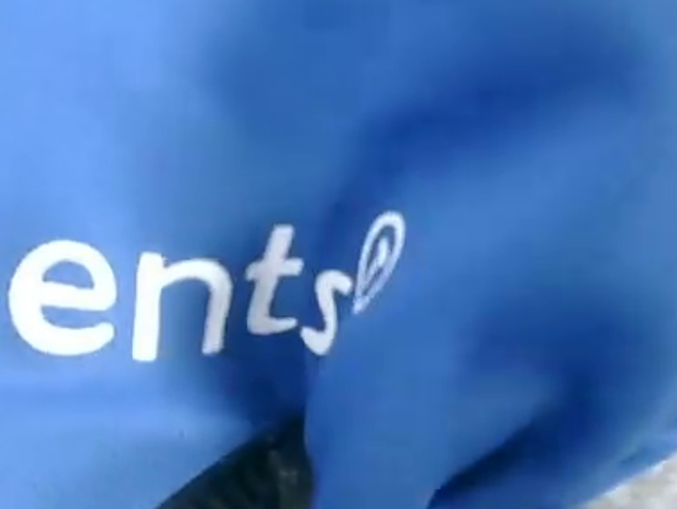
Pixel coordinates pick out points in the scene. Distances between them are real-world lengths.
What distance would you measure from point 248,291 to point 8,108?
0.123ft

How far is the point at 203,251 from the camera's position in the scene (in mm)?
114

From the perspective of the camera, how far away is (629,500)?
0.124 metres

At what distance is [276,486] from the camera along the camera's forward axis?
116mm

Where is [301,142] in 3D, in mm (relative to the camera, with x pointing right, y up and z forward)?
(-5, 14, 107)

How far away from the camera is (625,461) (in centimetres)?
11.5

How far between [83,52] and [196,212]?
0.076ft

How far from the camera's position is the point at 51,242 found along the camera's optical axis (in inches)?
4.49

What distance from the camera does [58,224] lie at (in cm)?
11.3

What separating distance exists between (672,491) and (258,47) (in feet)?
0.300

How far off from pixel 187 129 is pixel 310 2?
0.023 meters

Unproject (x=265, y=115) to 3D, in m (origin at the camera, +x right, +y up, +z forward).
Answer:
(-0.009, 0.017, 0.105)

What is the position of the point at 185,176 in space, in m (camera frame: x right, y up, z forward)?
(-0.020, 0.010, 0.109)

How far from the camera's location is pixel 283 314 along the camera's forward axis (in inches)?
4.63

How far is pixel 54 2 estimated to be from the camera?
0.100m

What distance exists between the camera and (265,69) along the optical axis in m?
0.102

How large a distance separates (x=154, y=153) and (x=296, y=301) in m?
0.028

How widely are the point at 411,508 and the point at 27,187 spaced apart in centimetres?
6.7
